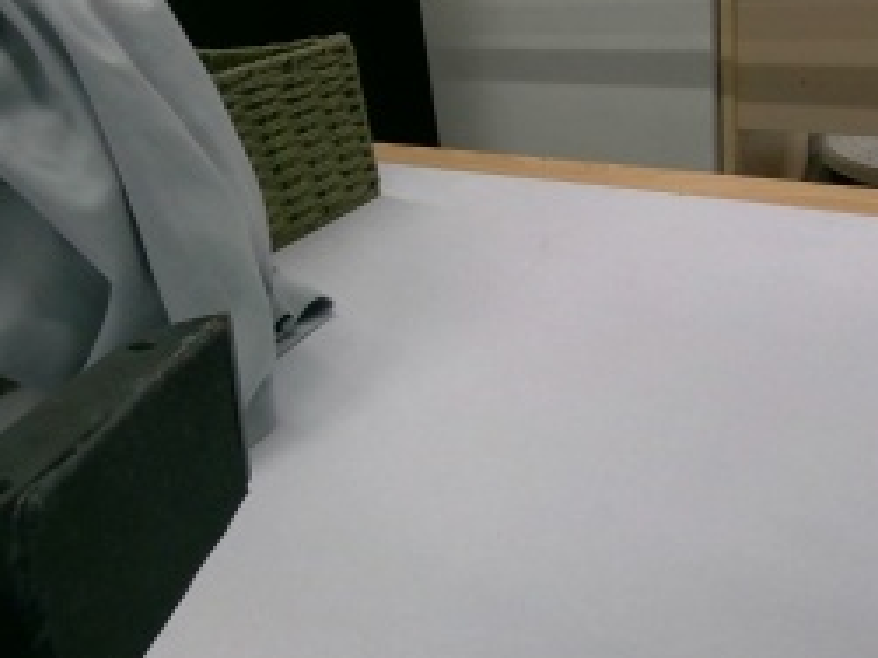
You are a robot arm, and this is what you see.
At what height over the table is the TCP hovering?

~13.0 centimetres.

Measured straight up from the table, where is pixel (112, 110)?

~13.6 centimetres.

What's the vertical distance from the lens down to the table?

~18.8 centimetres.

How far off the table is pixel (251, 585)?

~0.0 centimetres.

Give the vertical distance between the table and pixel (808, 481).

~0.0 centimetres.

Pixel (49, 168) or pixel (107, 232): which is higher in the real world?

Pixel (49, 168).

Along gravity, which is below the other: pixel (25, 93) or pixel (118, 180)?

Pixel (118, 180).

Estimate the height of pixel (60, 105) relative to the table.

~13.9 centimetres.

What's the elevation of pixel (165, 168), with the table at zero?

~11.1 centimetres.

